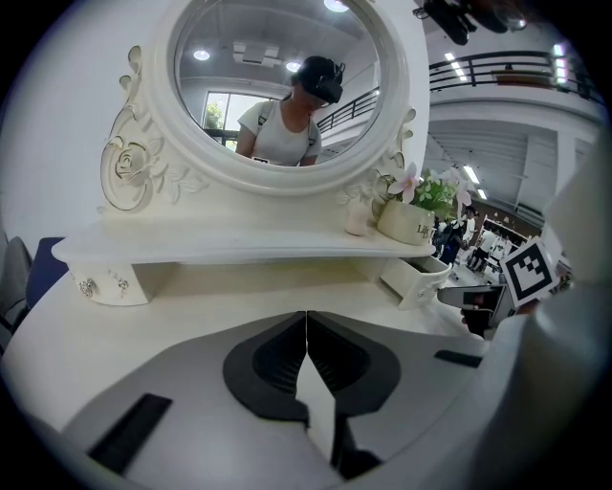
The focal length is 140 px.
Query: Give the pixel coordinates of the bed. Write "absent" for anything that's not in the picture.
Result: absent
Query: How far away does the spot at (302, 209) sit from the point where this was shot (millimetres)? Use a full sentence.
Result: The estimated depth of the spot at (302, 209) from the camera is 266mm.
Query: Find the open drawer. Give the pixel, then the depth in millimetres. Write "absent" for anything that's not in the picture.
Result: (421, 278), 190mm
